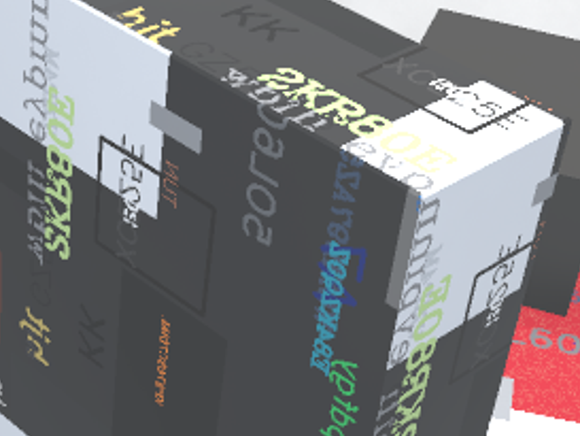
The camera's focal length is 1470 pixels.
> Would the box near (185, 337) be farther from the viewpoint than the surface at (547, 298)?
A. No
B. Yes
A
> Please compute the straight-line distance between the box near (185, 337) and the surface at (343, 69).
A. 8.1 cm
B. 5.4 cm
C. 3.6 cm
D. 2.4 cm
A
> Which of the surface at (536, 226) and the surface at (13, 222) is at the front, depth-wise?
A. the surface at (536, 226)
B. the surface at (13, 222)
A
> Which is at less depth: the surface at (566, 220) or the surface at (343, 69)?
A. the surface at (343, 69)
B. the surface at (566, 220)
A
